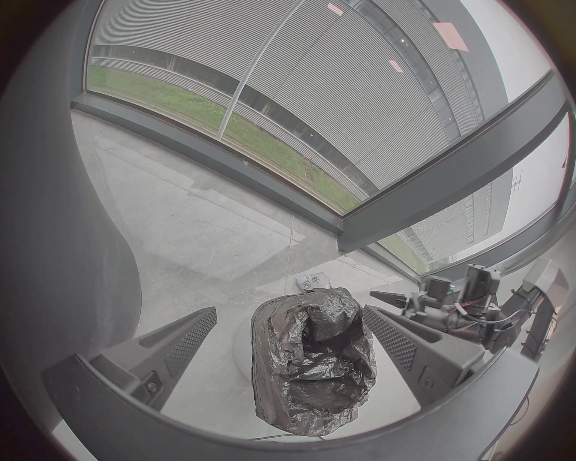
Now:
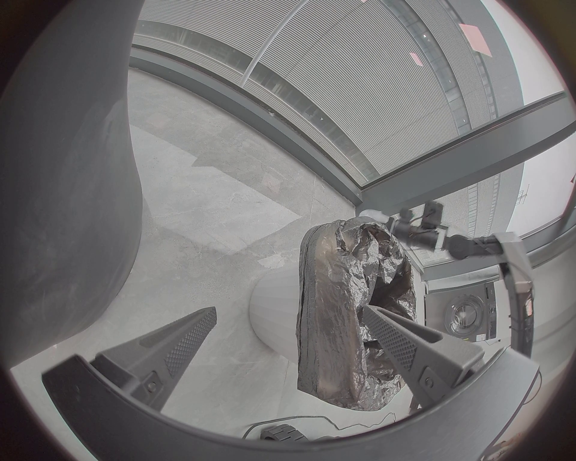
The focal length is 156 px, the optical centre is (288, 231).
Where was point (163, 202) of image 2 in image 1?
[155, 267]
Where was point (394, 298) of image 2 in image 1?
[352, 342]
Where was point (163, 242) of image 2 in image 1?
[159, 301]
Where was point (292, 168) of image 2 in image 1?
[269, 213]
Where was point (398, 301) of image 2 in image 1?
[354, 345]
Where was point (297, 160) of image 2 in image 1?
[274, 203]
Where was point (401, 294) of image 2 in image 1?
[356, 339]
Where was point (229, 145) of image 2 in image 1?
[207, 203]
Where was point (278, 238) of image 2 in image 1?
[256, 285]
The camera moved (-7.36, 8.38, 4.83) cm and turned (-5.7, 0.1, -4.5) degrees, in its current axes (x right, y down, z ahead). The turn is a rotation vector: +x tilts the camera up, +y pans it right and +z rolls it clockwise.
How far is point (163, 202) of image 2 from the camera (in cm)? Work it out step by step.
Same point in image 1: (155, 267)
Lens distortion: too large to triangulate
Estimated depth ≈ 23.9 cm
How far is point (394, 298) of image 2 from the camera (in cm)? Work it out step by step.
Same point in image 1: (352, 342)
Lens distortion: too large to triangulate
Estimated depth ≈ 22.0 cm
